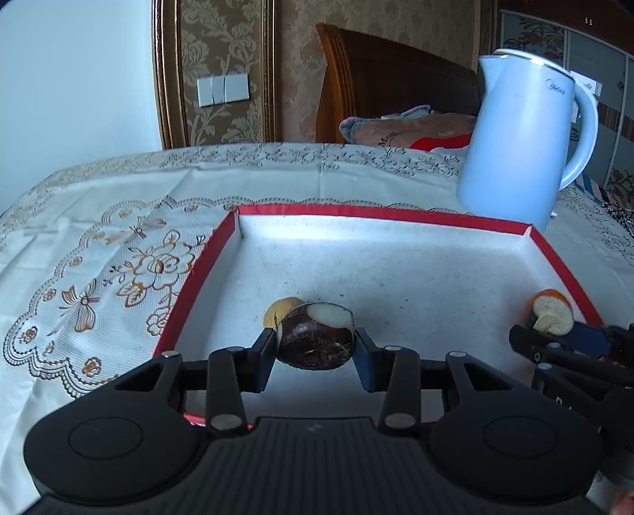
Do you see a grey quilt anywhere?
Nope.

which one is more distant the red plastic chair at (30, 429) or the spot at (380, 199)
I don't see a red plastic chair.

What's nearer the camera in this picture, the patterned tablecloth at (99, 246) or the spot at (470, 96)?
The patterned tablecloth at (99, 246).

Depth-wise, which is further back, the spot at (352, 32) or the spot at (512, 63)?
The spot at (352, 32).

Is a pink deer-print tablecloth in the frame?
Nope.

